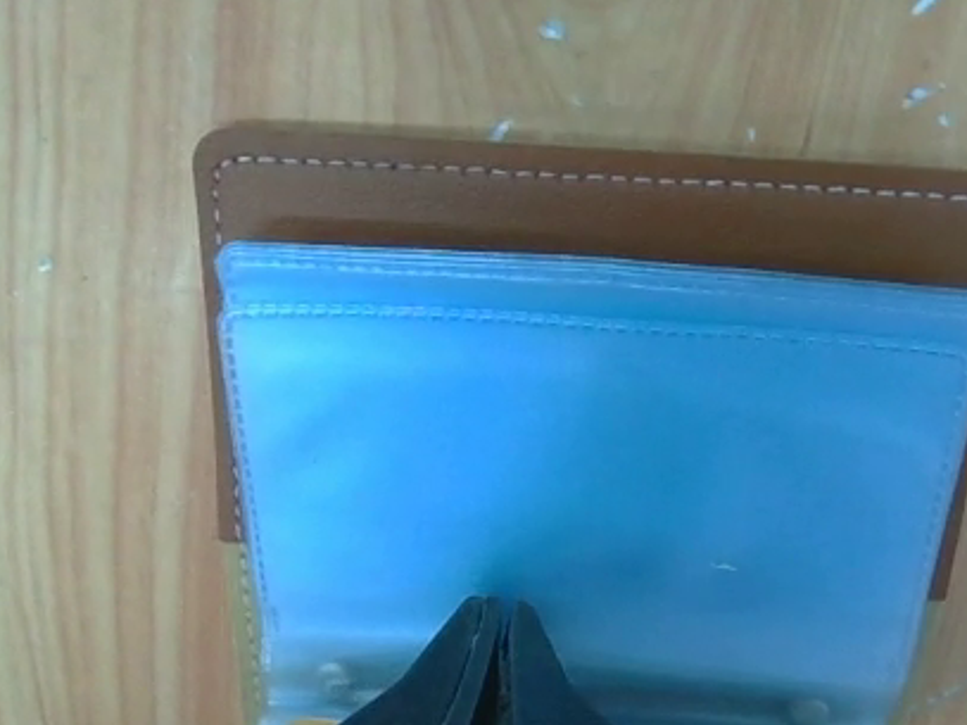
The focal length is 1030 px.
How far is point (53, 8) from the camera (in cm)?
12.8
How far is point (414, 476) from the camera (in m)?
0.136
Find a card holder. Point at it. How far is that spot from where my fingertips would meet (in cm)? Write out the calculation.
Where the fingertips would meet: at (497, 621), depth ≈ 14.9 cm
Card holder: at (626, 443), depth ≈ 13.2 cm
Ahead = object depth − fingertip depth = 13.2 − 14.9 = -1.7 cm
Right of the fingertips ≈ 1.7 cm
Down from the fingertips ≈ -2.5 cm
Total distance = √(ahead² + right² + down²) = √((-1.7)² + 1.7² + (-2.5)²) = 3.5 cm
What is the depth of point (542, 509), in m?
0.137
